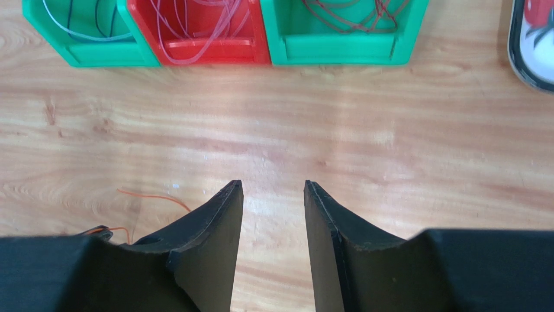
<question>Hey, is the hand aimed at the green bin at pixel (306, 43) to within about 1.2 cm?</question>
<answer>No</answer>
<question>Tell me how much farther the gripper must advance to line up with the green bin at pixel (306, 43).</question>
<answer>14.5 cm</answer>
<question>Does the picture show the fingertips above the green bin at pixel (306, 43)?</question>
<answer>No</answer>
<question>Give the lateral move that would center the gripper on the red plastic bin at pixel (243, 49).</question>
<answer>2.8 cm left</answer>
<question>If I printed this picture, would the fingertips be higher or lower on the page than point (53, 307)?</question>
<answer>Higher</answer>
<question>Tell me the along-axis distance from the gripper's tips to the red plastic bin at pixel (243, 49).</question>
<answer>15.8 cm</answer>
